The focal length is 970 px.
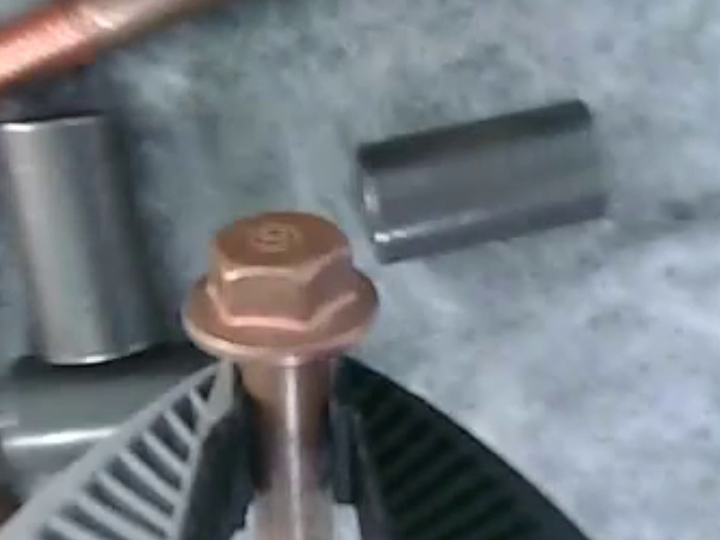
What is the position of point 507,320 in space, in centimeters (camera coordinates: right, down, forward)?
(2.2, 0.8, 14.8)

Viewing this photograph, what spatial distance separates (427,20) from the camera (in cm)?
14.1

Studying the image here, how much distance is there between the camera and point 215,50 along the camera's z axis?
0.145m

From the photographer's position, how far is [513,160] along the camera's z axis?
0.139 metres

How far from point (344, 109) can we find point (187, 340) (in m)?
0.043

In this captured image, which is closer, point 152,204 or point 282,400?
point 282,400

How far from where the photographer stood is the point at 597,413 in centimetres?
15.1

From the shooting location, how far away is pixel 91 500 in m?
0.097

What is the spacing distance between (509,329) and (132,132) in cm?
6.4

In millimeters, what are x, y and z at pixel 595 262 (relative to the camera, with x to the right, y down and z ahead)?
(35, -1, 146)

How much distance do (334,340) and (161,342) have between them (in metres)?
0.050

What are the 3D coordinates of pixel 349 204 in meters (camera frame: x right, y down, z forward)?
(-0.002, -0.010, 0.148)

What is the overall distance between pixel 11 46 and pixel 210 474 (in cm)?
7.2

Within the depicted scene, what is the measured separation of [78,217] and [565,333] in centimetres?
7.4

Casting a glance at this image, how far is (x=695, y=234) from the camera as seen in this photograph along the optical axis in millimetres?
145

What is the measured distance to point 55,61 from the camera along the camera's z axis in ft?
0.459

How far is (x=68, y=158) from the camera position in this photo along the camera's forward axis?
13.8 centimetres

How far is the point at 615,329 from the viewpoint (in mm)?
148

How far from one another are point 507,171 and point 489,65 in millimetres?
16

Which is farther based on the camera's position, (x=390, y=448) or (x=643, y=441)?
(x=643, y=441)

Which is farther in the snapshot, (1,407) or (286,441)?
(1,407)
